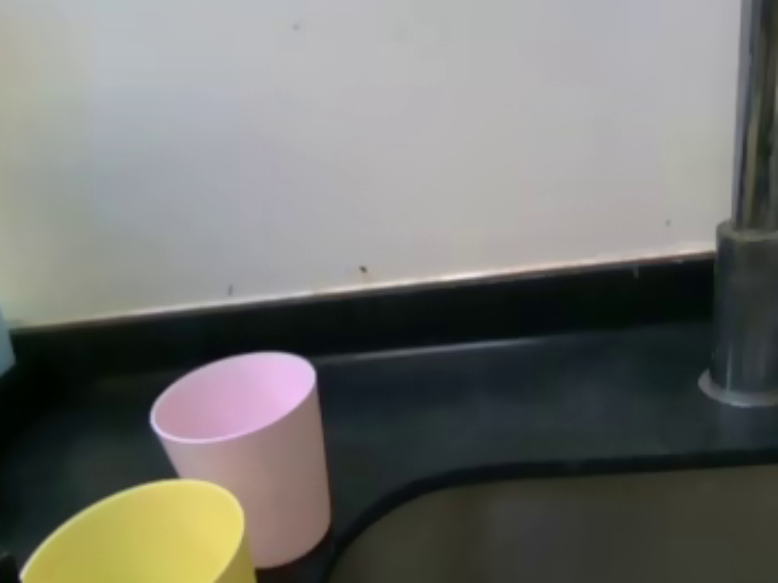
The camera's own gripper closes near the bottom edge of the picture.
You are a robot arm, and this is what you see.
gripper pushed 20 inches where it points... still short of the pink cup? (Y/N)

N

If the gripper were to line up with the pink cup, would it shift left or right?

left

Tell me how much farther the gripper must advance to line up with the faucet. Give it in inches. Just the number.

11.0

do i go right to grab the faucet? (Y/N)

Y

